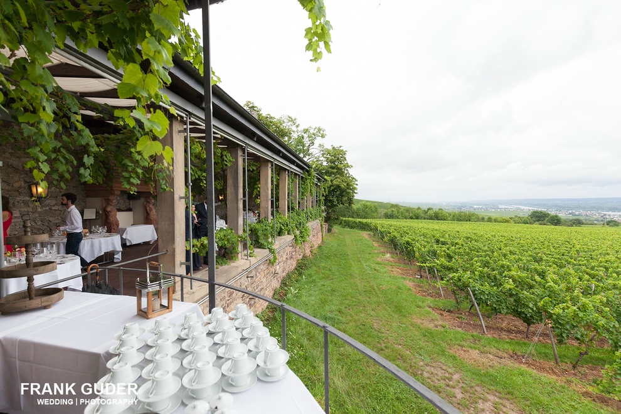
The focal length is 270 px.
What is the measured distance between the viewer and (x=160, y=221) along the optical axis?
3635 millimetres

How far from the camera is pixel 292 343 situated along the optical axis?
4848mm

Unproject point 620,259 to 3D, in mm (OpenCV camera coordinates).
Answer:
(11444, 1936, 9820)

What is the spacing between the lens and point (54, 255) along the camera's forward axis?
4453 millimetres

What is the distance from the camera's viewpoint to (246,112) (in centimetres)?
495

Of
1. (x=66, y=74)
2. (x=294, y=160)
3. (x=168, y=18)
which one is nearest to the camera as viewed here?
(x=168, y=18)

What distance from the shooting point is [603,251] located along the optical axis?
11688mm

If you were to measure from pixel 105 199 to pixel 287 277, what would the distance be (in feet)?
20.7

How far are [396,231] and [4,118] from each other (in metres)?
16.9

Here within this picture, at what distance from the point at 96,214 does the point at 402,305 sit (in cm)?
966

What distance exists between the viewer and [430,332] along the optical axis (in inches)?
226

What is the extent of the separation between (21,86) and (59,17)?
16.6 inches

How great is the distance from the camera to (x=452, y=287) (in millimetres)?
7418

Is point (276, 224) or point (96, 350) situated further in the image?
point (276, 224)

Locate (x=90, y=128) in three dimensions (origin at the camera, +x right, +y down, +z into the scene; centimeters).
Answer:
(-563, -200, 680)

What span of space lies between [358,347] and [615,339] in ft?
19.6

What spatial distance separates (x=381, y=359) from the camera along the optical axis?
1164mm

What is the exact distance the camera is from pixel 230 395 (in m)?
1.00

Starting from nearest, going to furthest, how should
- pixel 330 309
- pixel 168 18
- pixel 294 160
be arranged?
pixel 168 18 < pixel 330 309 < pixel 294 160

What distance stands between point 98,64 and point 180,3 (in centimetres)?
175

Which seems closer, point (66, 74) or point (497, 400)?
point (66, 74)

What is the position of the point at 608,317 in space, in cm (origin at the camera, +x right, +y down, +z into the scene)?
(518, 191, 461)

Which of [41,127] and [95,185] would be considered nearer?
[41,127]
